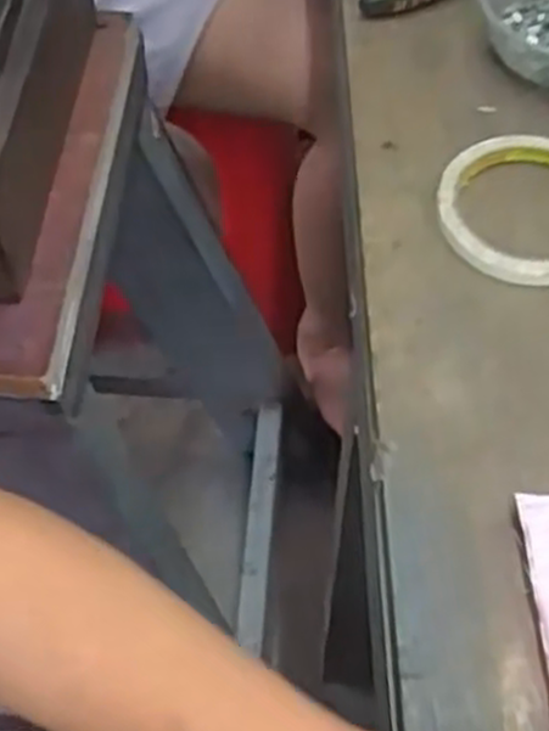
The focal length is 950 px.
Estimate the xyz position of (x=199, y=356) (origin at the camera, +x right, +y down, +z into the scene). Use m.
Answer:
(-0.079, -0.008, 1.006)

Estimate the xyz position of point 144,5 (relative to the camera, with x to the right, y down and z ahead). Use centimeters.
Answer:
(-11.0, -30.4, 82.2)

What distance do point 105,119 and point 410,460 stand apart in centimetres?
31.5

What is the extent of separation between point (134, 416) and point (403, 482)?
82.7cm

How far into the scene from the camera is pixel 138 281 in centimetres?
90.7

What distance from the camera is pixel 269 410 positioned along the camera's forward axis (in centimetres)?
105.7

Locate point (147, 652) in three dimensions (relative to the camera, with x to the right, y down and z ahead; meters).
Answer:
(-0.044, 0.100, 0.329)

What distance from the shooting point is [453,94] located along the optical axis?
0.56 metres

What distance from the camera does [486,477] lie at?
42.7cm

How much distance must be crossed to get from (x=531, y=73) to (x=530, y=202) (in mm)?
93

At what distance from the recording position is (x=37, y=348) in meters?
0.51

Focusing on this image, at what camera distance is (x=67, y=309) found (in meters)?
0.52

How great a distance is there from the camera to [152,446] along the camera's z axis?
123.9 cm

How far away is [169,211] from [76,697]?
520 millimetres

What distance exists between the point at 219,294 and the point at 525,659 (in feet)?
1.89

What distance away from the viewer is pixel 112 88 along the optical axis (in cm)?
62.1

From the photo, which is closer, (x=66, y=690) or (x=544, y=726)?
(x=66, y=690)

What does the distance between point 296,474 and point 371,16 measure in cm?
66.6

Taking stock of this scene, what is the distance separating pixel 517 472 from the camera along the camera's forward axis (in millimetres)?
427
